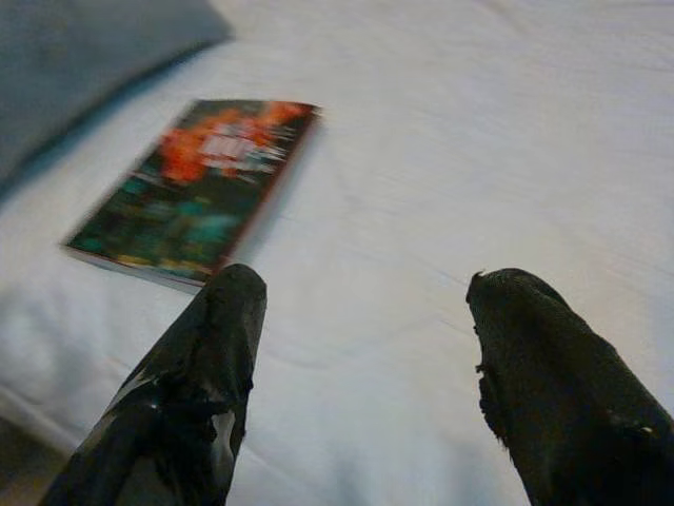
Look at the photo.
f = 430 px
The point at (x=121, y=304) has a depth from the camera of 287 mm.
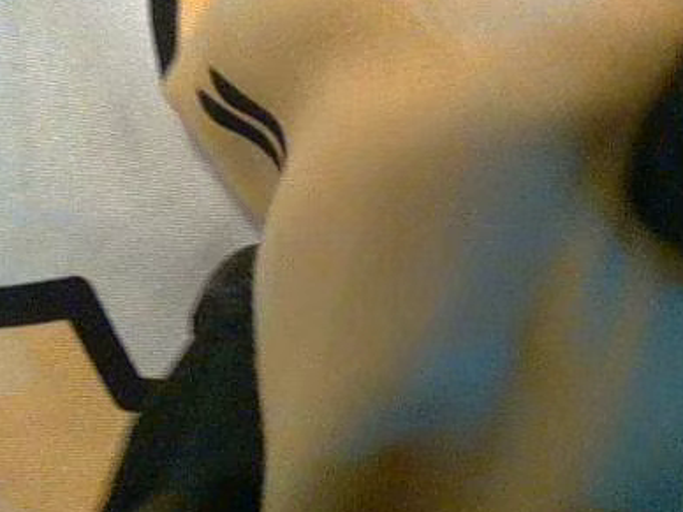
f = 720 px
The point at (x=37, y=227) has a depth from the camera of 109 mm.
